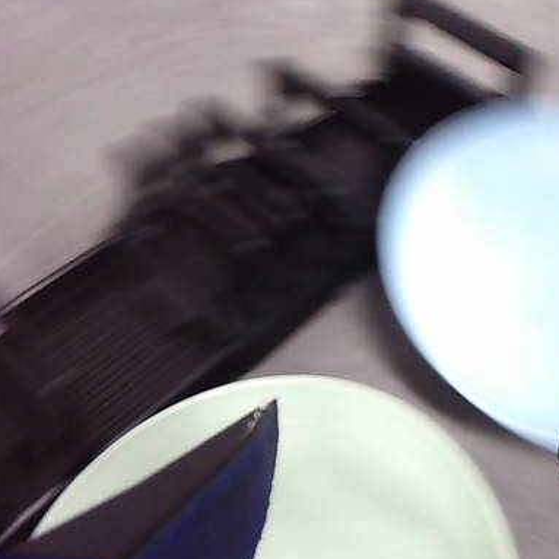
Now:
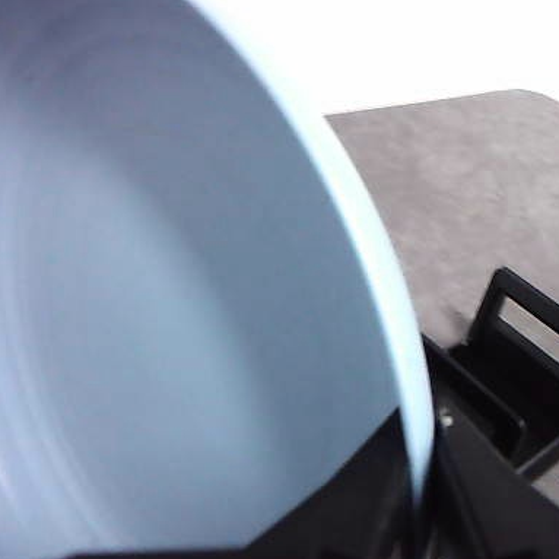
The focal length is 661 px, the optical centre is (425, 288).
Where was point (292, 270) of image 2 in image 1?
out of view
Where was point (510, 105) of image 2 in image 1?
out of view
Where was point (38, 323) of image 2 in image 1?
out of view
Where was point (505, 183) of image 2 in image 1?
out of view
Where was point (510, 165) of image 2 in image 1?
out of view
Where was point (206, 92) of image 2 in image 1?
out of view
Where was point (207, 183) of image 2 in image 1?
out of view
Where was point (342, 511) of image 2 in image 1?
on the gripper
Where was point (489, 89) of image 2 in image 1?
out of view
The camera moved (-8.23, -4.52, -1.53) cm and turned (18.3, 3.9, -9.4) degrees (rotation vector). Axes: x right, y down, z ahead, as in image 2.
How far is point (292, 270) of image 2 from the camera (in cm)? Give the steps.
Same point in image 1: out of view, so can't triangulate
Depth by eye: about 14.8 cm
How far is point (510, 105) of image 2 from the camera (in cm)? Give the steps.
Same point in image 1: out of view, so can't triangulate
Depth by eye: about 100.8 cm
